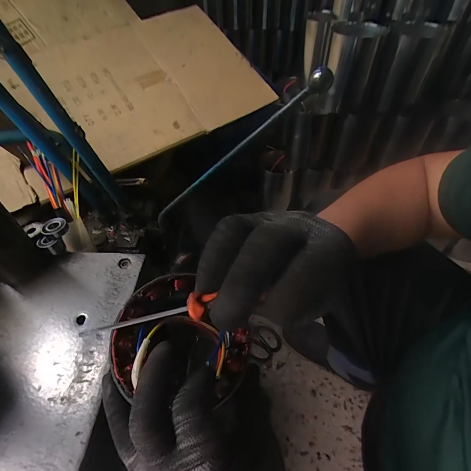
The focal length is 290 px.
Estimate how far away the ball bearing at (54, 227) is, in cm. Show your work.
Opposite edges: (42, 232), (65, 220)
True span ≈ 4.3 cm
Span in the image = sqrt((65 - 42)^2 + (232 - 220)^2) = 26 px
Depth = focal length * true span / span in the image = 290 * 4.3 / 26 = 48.0 cm
